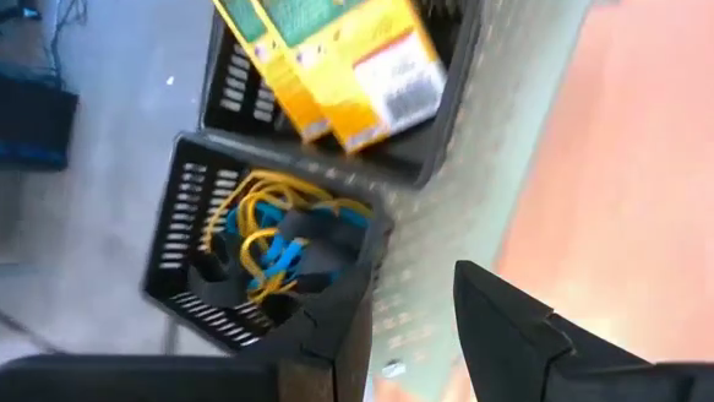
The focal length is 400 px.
**Question:** Which side would I find the yellow card box at pixel x=349, y=27 on relative to my fingers, left or right?
**Answer:** Left.

**Question:** Ignoring left-right and up-down, how far ahead of the fingers along the gripper's axis is the black slotted plastic basket at pixel x=210, y=164?
**Answer:** 16.7cm.

**Question:** Which way is the black slotted plastic basket at pixel x=210, y=164 from the gripper, left or right?
**Answer:** Left.

**Question:** How far past the fingertips, in the pointing direction, is the yellow card box at pixel x=349, y=27?
**Answer:** 11.9cm.

**Question:** In the image seen by the wrist camera, must the arm shift upward or downward to aim at the yellow card box at pixel x=349, y=27?
**Answer:** Up.

